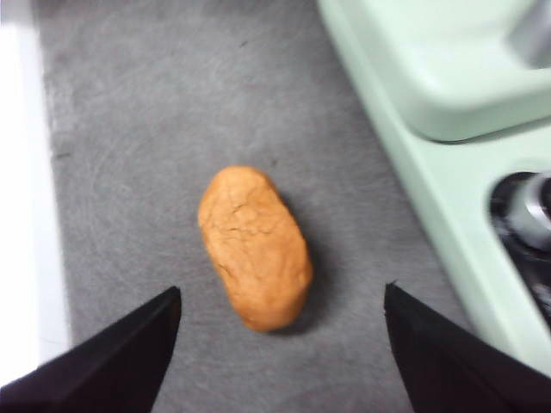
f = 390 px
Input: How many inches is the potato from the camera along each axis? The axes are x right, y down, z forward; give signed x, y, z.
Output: (-0.5, 0.8, 7.8)
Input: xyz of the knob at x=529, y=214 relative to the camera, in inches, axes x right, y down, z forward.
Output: (4.3, 0.2, 6.9)
